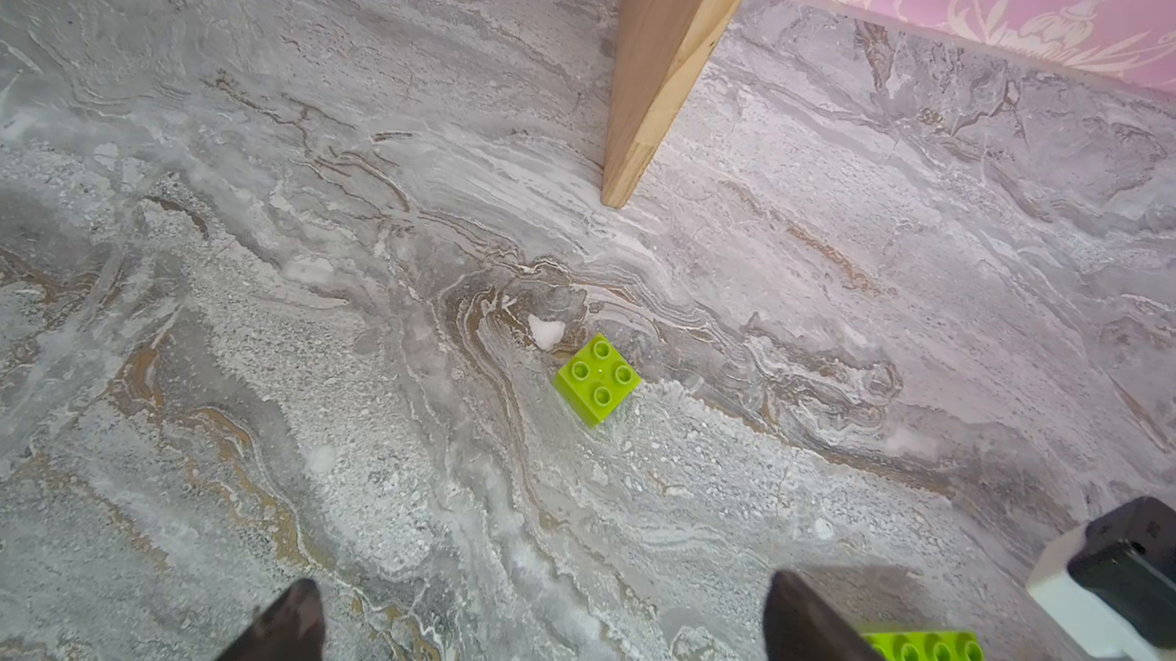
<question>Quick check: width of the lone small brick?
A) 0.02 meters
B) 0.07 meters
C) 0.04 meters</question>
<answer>C</answer>
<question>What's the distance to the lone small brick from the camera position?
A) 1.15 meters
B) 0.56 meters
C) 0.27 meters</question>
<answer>C</answer>
